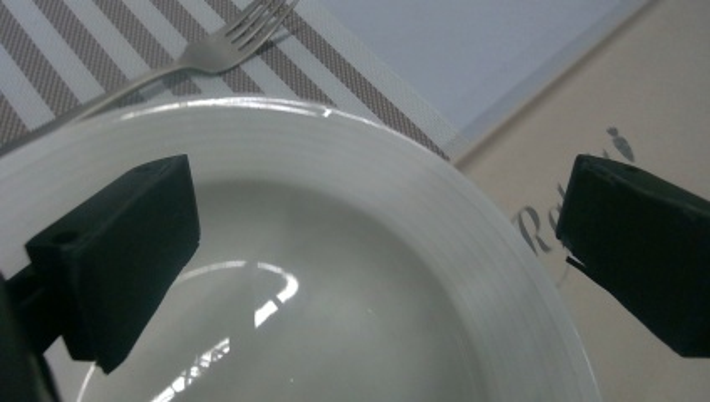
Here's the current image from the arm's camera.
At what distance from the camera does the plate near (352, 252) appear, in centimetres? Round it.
14 cm.
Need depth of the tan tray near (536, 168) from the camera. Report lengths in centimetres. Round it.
17 cm.
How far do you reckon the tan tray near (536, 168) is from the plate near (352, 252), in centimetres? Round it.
10 cm.
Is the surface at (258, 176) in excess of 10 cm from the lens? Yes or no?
Yes.
